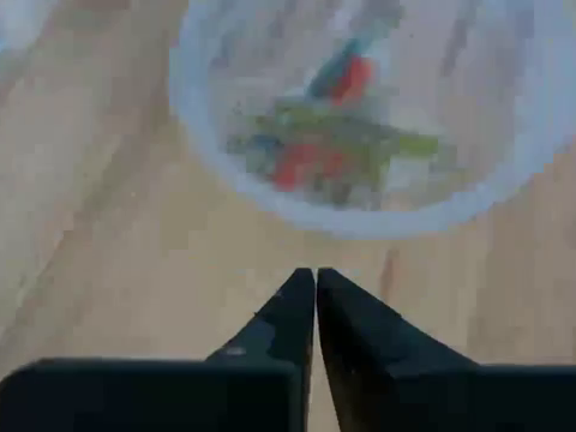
[request] Find the depth of the surface at (126, 85).
a: 27.0cm
b: 19.1cm
c: 9.5cm
d: 13.5cm
[reply] a: 27.0cm
[request] Compute the depth of the surface at (190, 139) in camera coordinates.
a: 46.7cm
b: 25.6cm
c: 85.1cm
[reply] b: 25.6cm
[request] Calculate the distance from the surface at (126, 85) to the surface at (19, 235).
a: 43.8cm
b: 12.3cm
c: 23.2cm
[reply] b: 12.3cm
[request] Guess how far the surface at (78, 299) is from the lens.
a: 69.9cm
b: 38.8cm
c: 21.5cm
[reply] c: 21.5cm
